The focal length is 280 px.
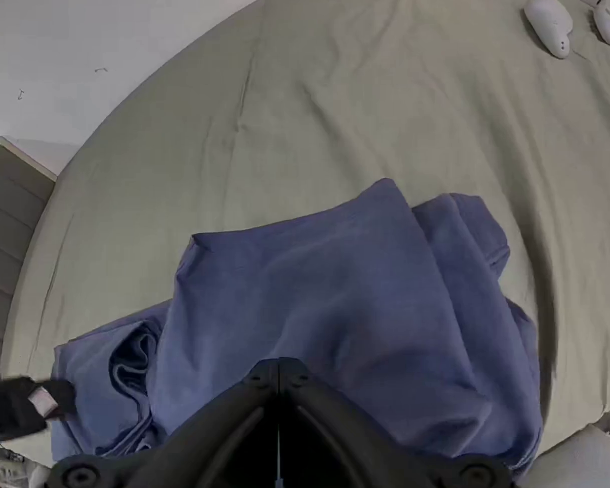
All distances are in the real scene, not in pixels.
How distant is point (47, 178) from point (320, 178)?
1.41m

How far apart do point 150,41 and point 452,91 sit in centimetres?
104.2

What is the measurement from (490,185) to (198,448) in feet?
0.67

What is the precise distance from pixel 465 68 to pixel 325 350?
27.7 centimetres

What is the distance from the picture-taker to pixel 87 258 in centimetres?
35.9

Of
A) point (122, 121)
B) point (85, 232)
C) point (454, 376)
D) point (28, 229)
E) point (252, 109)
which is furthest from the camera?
point (28, 229)

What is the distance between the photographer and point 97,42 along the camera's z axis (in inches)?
26.11

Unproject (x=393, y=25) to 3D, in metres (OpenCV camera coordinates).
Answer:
(0.124, -0.285, 0.294)

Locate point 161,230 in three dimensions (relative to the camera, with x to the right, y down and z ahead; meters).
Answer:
(-0.158, -0.015, 0.287)

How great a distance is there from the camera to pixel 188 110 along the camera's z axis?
1.371 feet

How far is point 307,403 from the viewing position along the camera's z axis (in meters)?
0.07

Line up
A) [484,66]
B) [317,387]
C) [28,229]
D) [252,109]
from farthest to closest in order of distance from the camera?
1. [28,229]
2. [252,109]
3. [484,66]
4. [317,387]

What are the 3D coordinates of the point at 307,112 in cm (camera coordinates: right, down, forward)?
(0.4, -13.3, 27.0)

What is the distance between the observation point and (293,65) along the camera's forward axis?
0.34 m

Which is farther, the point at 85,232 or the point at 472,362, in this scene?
the point at 85,232

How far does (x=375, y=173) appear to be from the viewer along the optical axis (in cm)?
20.3

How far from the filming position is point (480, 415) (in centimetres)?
10.7

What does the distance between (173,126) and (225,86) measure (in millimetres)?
112

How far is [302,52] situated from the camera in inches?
13.65

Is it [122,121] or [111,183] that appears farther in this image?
[122,121]

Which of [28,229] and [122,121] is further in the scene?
[28,229]

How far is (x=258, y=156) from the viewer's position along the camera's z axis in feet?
0.89

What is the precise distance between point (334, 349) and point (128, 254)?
27.6 centimetres
